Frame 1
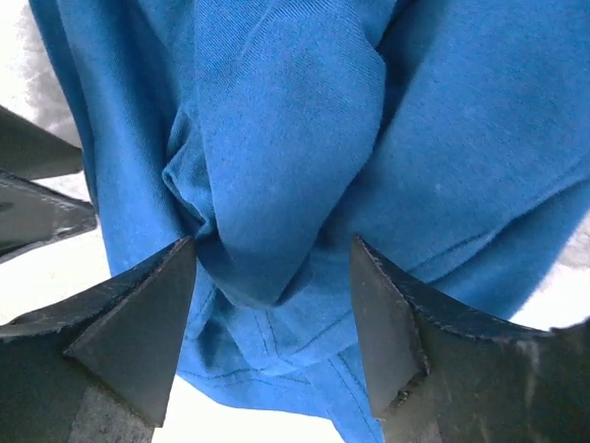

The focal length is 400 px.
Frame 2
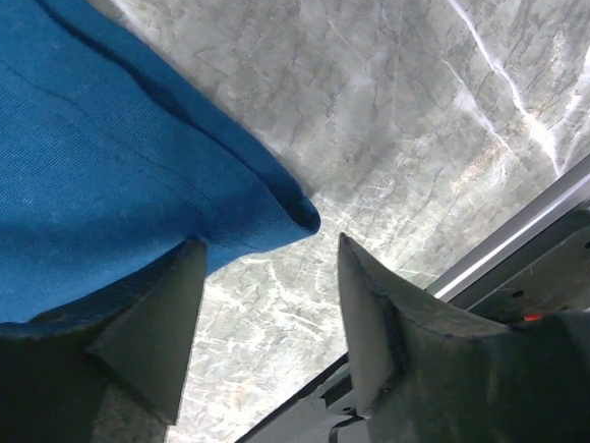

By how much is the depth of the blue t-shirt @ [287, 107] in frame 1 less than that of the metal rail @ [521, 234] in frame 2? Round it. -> 6 cm
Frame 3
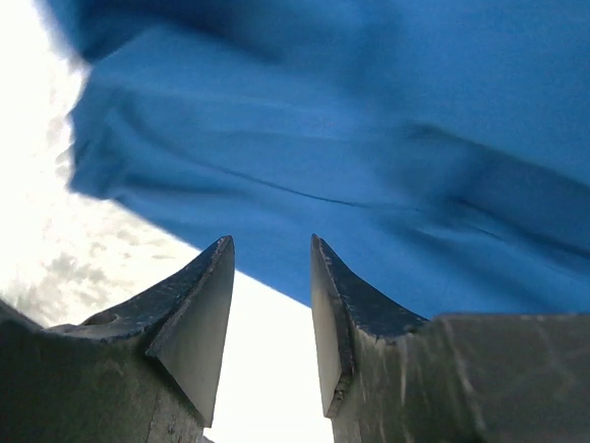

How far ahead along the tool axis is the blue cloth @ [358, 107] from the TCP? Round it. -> 7 cm
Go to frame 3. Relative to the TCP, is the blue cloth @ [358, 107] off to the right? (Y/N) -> Y
